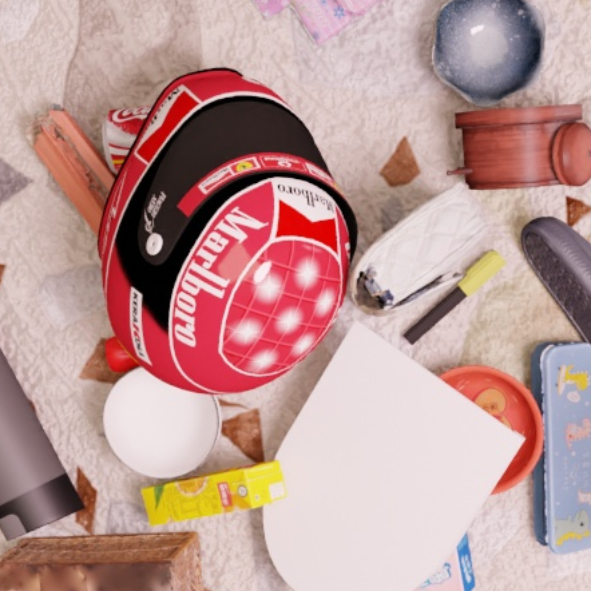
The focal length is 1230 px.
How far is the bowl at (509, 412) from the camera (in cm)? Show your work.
Opposite edges: (461, 365), (515, 486)
True span ≈ 12.9 cm
Span in the image = √((515 - 461)² + (486 - 365)²) = 133 px
Distance from the camera = focal length · true span / span in the image = 1230 · 12.9 / 133 = 119.3 cm
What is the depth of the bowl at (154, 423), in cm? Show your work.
Opposite edges: (103, 406), (212, 449)
True span ≈ 11.5 cm
Span in the image = √((212 - 103)² + (449 - 406)²) = 117 px
Distance from the camera = focal length · true span / span in the image = 1230 · 11.5 / 117 = 120.9 cm
